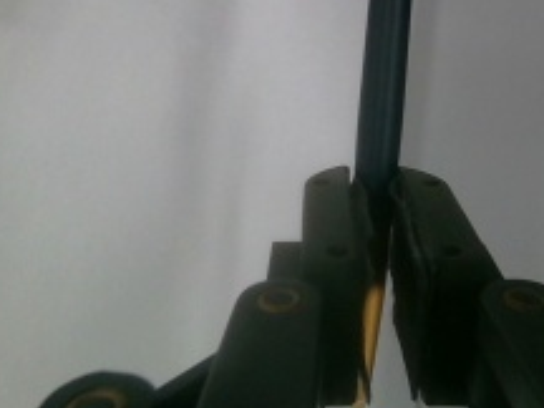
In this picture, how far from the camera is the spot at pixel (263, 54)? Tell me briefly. That's 166 millimeters.
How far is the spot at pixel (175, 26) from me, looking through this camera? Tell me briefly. I'd estimate 167 millimeters.
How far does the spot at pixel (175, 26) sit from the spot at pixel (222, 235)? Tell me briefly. Somewhere around 65 millimeters.
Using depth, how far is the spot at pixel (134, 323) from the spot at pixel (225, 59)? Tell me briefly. Just about 83 millimeters.
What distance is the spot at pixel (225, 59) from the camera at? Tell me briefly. That's 166 millimeters.
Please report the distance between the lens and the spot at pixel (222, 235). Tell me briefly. Close to 166 millimeters.
